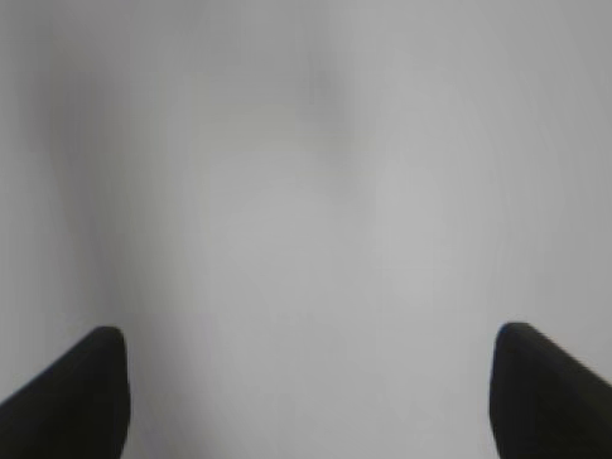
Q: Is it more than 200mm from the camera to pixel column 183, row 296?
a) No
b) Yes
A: b
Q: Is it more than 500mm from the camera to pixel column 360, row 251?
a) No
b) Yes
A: a
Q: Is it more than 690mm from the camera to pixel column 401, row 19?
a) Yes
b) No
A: b
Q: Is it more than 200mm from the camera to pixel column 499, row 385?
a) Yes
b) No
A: b
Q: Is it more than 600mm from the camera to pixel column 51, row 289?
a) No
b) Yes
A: a
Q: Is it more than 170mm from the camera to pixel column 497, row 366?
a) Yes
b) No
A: b
